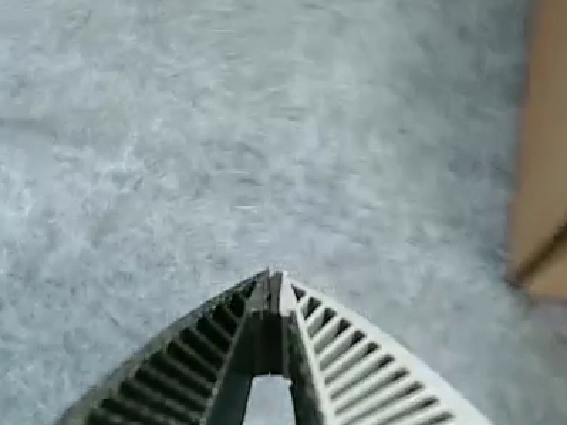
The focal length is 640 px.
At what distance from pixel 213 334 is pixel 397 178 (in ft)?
0.323

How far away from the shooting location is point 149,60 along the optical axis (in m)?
0.210

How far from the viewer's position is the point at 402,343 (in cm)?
16.9

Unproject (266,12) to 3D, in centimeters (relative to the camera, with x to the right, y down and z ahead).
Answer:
(-0.6, -7.1, 22.4)

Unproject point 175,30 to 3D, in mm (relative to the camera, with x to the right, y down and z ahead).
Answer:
(-37, -62, 217)

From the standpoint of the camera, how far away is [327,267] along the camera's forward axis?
0.178 meters

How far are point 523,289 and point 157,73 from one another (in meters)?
0.130

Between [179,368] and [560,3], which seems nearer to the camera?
[179,368]

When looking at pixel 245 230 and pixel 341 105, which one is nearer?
pixel 245 230

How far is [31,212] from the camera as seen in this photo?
0.593 feet

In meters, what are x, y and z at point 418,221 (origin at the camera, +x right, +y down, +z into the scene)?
(0.040, 0.003, 0.187)

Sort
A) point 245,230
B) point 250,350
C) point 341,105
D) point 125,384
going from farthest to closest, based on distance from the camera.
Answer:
point 341,105, point 245,230, point 250,350, point 125,384

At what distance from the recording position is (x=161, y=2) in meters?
0.223

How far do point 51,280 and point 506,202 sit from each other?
0.432 ft

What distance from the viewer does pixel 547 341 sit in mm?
172

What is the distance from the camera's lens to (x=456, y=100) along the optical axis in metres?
0.210

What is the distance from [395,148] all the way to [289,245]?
0.158ft

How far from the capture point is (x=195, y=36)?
21.7 cm

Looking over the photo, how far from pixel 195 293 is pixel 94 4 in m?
0.112

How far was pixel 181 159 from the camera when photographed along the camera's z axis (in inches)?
7.57

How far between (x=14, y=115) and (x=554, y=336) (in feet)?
0.552

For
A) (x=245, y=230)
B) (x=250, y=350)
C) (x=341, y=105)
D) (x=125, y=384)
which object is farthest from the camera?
(x=341, y=105)

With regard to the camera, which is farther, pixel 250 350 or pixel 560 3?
pixel 560 3
